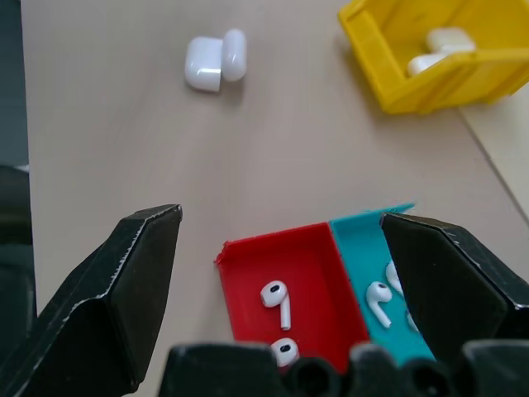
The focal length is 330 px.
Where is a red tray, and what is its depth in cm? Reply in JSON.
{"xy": [300, 256], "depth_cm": 22.5}
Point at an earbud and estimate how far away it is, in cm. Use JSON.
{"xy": [377, 294], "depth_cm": 21.7}
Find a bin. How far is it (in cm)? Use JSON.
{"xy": [388, 22], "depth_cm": 32.9}
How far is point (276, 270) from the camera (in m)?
0.218
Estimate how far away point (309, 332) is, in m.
0.205
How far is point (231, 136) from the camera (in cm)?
26.1
